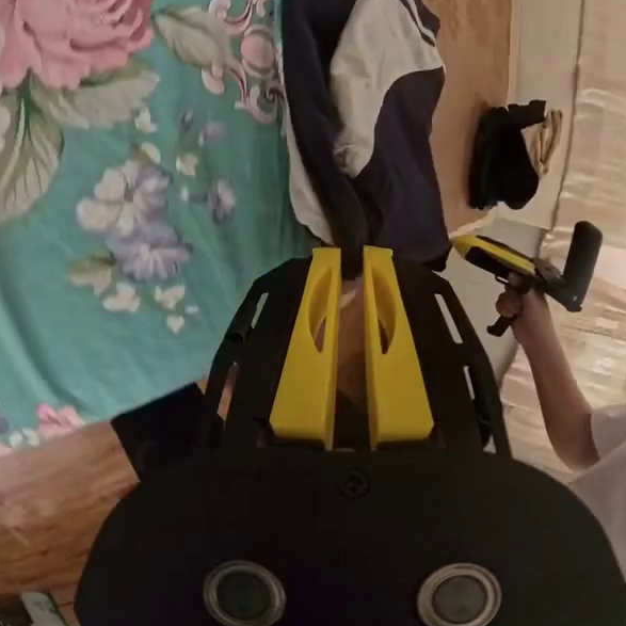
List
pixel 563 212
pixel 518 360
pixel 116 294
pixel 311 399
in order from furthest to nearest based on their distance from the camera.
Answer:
1. pixel 518 360
2. pixel 563 212
3. pixel 116 294
4. pixel 311 399

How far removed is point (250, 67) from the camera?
15.8cm

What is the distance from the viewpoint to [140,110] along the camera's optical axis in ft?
0.43

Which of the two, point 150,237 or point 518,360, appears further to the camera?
point 518,360

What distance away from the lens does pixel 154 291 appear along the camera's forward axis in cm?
18.3

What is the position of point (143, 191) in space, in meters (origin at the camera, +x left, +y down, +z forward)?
(0.103, -0.066, 0.154)

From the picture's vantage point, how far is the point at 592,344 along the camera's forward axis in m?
0.90

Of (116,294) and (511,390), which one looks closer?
(116,294)

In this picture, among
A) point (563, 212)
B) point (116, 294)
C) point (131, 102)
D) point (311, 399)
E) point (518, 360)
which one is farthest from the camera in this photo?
point (518, 360)

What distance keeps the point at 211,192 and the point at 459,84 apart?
0.53 m

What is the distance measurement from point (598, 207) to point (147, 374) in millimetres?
1280

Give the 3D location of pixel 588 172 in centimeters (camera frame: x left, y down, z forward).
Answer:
(-94.7, -44.6, 66.8)

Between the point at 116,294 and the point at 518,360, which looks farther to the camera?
the point at 518,360

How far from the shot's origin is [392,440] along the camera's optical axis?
66 mm

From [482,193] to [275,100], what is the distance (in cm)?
61.3

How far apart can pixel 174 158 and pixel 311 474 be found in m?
0.18

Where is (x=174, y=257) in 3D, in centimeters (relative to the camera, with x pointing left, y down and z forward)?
(9.1, -3.2, 18.4)

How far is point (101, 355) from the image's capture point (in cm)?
17.2

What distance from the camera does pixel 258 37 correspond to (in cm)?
14.9

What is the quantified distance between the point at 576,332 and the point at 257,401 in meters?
1.37

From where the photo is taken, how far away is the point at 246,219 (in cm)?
20.9

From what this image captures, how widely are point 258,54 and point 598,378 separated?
1576 millimetres

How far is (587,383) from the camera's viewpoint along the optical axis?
974 mm
